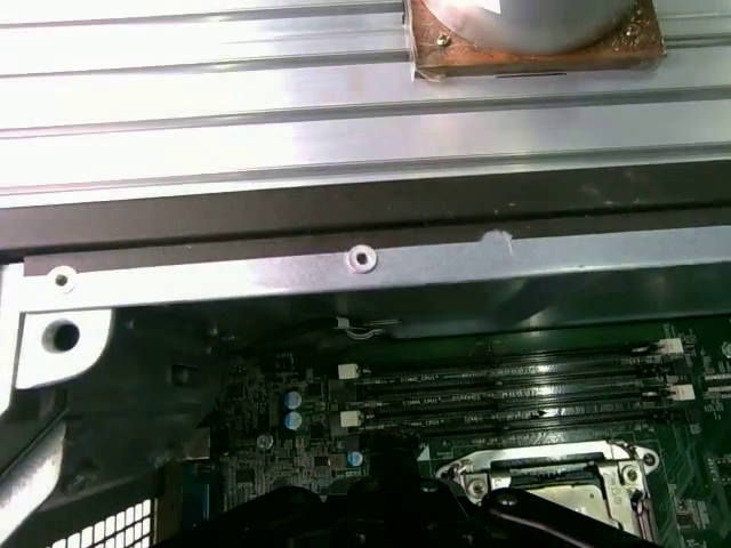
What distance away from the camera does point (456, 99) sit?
27.9cm

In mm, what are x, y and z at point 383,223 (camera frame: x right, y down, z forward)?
(3, -10, 78)

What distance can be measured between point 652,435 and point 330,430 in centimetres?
15.2

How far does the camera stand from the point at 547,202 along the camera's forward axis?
7.8cm

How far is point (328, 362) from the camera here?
221 millimetres

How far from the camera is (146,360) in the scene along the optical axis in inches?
4.52

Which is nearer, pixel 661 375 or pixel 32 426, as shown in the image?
pixel 32 426

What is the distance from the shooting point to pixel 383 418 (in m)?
0.211

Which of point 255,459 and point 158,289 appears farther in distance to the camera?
point 255,459

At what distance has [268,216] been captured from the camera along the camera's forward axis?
0.078 metres

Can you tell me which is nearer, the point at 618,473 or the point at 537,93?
the point at 618,473

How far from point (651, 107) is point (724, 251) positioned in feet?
0.827

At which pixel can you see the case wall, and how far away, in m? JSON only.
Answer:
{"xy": [343, 267], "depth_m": 0.076}

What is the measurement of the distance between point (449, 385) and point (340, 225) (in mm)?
158

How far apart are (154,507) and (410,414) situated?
113mm

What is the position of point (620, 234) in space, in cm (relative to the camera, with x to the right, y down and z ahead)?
(4.4, -0.8, 7.8)

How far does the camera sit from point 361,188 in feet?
0.260

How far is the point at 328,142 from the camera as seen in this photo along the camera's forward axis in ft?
0.874
